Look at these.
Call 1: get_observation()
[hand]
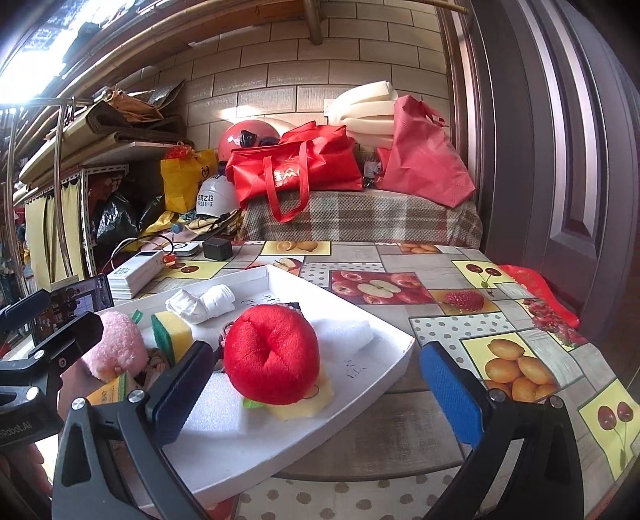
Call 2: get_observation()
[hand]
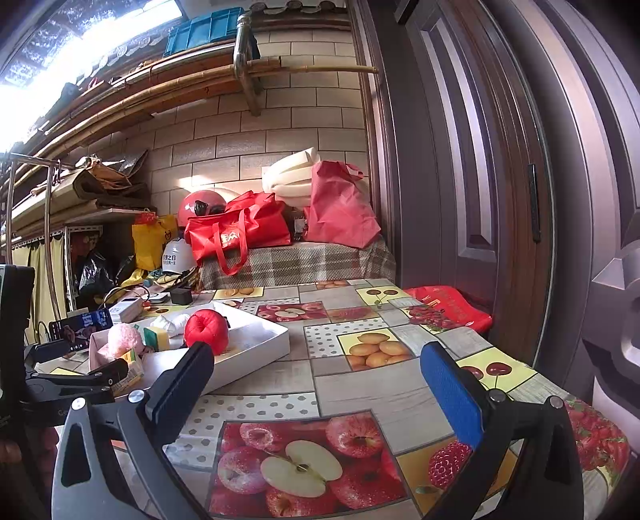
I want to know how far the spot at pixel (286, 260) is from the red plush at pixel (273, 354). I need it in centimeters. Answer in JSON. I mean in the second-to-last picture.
{"answer_cm": 37.1}
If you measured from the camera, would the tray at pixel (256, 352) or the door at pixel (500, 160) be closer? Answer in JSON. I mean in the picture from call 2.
{"answer": "tray"}
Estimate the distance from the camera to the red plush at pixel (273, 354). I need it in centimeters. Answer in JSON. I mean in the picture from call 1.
{"answer_cm": 14.5}
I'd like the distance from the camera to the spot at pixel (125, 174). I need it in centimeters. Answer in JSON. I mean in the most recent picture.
{"answer_cm": 91.3}
